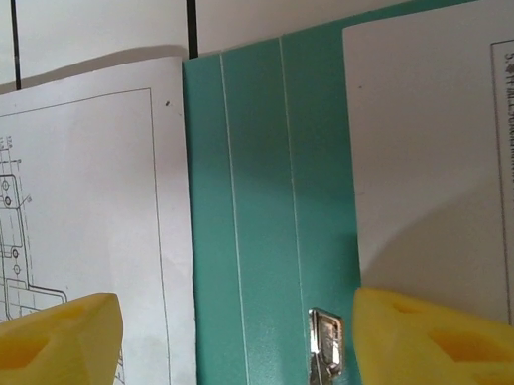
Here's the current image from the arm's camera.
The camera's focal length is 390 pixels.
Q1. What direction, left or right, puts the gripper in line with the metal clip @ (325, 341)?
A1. right

